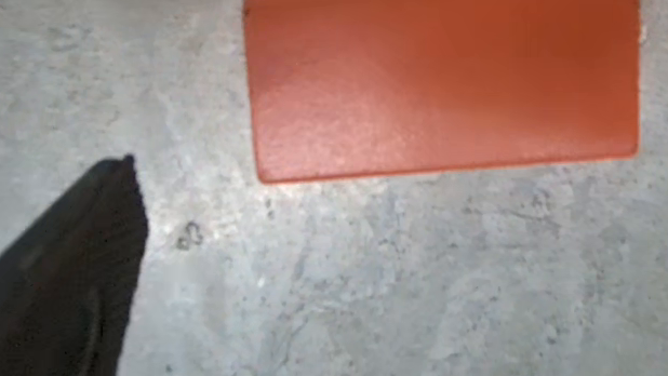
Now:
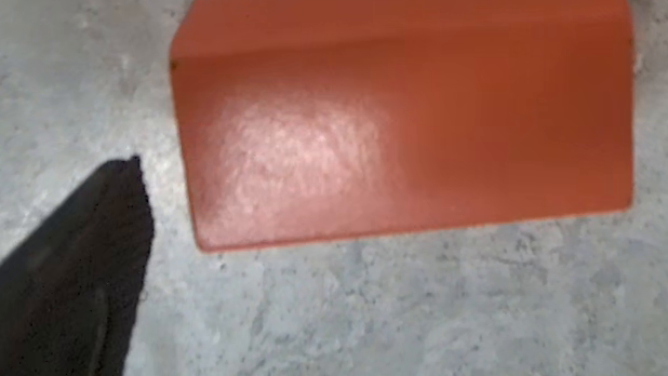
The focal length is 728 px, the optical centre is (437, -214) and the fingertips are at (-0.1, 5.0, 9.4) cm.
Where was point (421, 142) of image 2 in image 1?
[452, 94]
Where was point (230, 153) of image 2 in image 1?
[287, 97]
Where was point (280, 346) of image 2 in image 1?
[317, 291]
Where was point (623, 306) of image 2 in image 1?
[628, 262]
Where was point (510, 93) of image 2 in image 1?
[532, 48]
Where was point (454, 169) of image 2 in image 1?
[480, 118]
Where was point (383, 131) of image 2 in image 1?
[419, 84]
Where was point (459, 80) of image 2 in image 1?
[487, 42]
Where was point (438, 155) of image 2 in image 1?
[466, 105]
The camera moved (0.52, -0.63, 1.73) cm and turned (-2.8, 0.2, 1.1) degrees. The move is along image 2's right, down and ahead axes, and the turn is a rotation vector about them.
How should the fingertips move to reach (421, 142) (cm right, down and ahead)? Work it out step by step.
Same point in image 1: (452, 94)
Lens distortion: small
Without the rotation = (452, 94) rotated by (2.8, -0.2, -1.1) degrees = (455, 53)
Parallax in y = 53 - 142 = -89 px
Pixels from centre = 53 - (-214) = 267 px
Depth = (focal length * move down - pixels from centre * move ahead) / parallax = (728 * (-0.63) - 267 * 1.73) / (-89) = (-458.64 - 461.91) / (-89) = -920.55 / (-89) = 10.3 cm
Right of the camera ~ -0.2 cm
Down from the camera ~ 4.7 cm
From the fingertips = (right, down, depth) - fingertips = (-0.2, 4.7, 10.3) - (-0.1, 5.0, 9.4) = (-0.1, -0.3, 0.9) cm
Between the fingers? maybe
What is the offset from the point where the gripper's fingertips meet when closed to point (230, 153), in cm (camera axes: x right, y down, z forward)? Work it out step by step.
Same point in image 1: (287, 97)
Lens distortion: small
Without the rotation = (287, 97) rotated by (2.8, -0.2, -1.1) degrees = (293, 59)
Parallax in y = 59 - 153 = -94 px
Pixels from centre = 59 - (-214) = 273 px
Depth = (focal length * move down - pixels from centre * move ahead) / parallax = (728 * (-0.63) - 273 * 1.73) / (-94) = (-458.64 - 472.29) / (-94) = -930.93 / (-94) = 9.9 cm
Right of the camera ~ -2.8 cm
Down from the camera ~ 4.6 cm
From the fingertips = (right, down, depth) - fingertips = (-2.8, 4.6, 9.9) - (-0.1, 5.0, 9.4) = (-2.7, -0.4, 0.5) cm
Between the fingers? maybe
